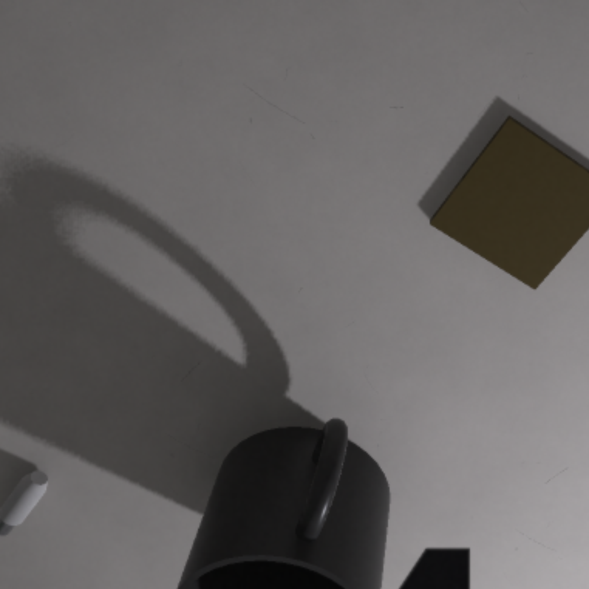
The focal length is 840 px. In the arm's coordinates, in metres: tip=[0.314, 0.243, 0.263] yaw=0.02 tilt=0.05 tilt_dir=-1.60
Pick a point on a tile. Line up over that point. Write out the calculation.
Tile: pixel (523, 204)
Where the gripper would land: (492, 81)
Gap right in the image ≈ 0.012 m
Gap up in the image ≈ -0.047 m
Image right, in the arm's axes = (cos(yaw), sin(yaw)) = (cos(0.02), sin(0.02)) = (1.000, 0.020)
Image up, in the arm's axes = (-sin(yaw), cos(yaw)) = (-0.020, 1.000)
Move = gap right × image right + gap up × image up = 0.012 × (1.000, 0.020) + (-0.047) × (-0.020, 1.000) = (0.013, -0.047) m
Target = tip + move = (0.314, 0.243) + (0.013, -0.047) = (0.327, 0.196) m
Distance to move = √(0.013² + (-0.047)²) = 0.049 m
Lined up before moving (within 0.02 m)? 0.049 ≥ 0.02, so no
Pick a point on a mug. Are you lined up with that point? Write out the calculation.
Mug: pixel (272, 526)
Where the gripper would land: (492, 81)
Gap right in the image ≈ -0.090 m
Gap up in the image ≈ -0.164 m
Image right, in the arm's axes = (cos(yaw), sin(yaw)) = (cos(0.02), sin(0.02)) = (1.000, 0.020)
Image up, in the arm's axes = (-sin(yaw), cos(yaw)) = (-0.020, 1.000)
Move = gap right × image right + gap up × image up = -0.090 × (1.000, 0.020) + (-0.164) × (-0.020, 1.000) = (-0.087, -0.166) m
Target = tip + move = (0.314, 0.243) + (-0.087, -0.166) = (0.227, 0.077) m
Distance to move = √((-0.087)² + (-0.166)²) = 0.187 m
Lined up (within 0.02 m)? 0.187 ≥ 0.02, so no
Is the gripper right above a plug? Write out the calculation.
Plug: pixel (20, 501)
Where the gripper would land: (492, 81)
Gap right in the image ≈ -0.231 m
Gap up in the image ≈ -0.202 m
Image right, in the arm's axes = (cos(yaw), sin(yaw)) = (cos(0.02), sin(0.02)) = (1.000, 0.020)
Image up, in the arm's axes = (-sin(yaw), cos(yaw)) = (-0.020, 1.000)
Move = gap right × image right + gap up × image up = -0.231 × (1.000, 0.020) + (-0.202) × (-0.020, 1.000) = (-0.227, -0.207) m
Target = tip + move = (0.314, 0.243) + (-0.227, -0.207) = (0.087, 0.036) m
Distance to move = √((-0.227)² + (-0.207)²) = 0.307 m
Lined up (within 0.02 m)? 0.307 ≥ 0.02, so no
